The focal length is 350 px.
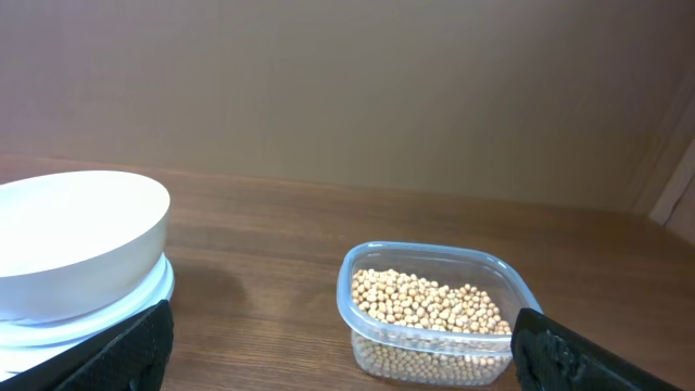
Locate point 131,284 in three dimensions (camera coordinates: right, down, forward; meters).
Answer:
(-0.174, 0.073, 0.287)

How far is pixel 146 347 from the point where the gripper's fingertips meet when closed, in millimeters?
48

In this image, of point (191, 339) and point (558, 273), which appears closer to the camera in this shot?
point (191, 339)

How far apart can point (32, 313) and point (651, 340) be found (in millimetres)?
546

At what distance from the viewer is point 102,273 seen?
9.88 inches

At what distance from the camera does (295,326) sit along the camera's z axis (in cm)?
33.3

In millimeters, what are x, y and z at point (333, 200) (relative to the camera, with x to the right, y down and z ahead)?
(-16, 9, 579)

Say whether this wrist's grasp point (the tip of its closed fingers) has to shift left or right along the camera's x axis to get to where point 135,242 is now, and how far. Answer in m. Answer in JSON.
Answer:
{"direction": "left", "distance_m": 0.158}

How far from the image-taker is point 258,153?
0.620m

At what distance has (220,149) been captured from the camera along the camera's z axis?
618mm

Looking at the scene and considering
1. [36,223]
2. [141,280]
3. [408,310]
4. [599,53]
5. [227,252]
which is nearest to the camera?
[408,310]

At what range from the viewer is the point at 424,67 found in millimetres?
547

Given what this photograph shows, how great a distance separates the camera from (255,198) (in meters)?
0.563

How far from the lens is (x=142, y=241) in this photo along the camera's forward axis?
0.897 ft

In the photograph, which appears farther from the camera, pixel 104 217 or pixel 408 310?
pixel 104 217

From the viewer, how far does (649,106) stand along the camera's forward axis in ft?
1.844

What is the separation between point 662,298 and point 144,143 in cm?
79.4

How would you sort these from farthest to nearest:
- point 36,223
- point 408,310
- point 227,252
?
point 227,252
point 36,223
point 408,310

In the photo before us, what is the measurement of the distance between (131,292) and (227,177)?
13.72 inches

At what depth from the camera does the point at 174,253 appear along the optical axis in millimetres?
416

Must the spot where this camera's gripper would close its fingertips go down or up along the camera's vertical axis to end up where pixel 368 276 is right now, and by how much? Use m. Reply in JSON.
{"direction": "down", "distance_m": 0.039}

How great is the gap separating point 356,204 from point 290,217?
11.5 cm

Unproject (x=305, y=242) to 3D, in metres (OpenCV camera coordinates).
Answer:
(-0.050, 0.062, 0.462)

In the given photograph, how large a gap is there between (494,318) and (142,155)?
61.5 cm

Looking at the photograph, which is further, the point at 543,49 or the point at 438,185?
the point at 438,185

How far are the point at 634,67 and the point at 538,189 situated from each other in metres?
0.231

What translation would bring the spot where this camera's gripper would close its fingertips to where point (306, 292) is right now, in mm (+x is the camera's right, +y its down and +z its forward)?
(-39, 69, 282)
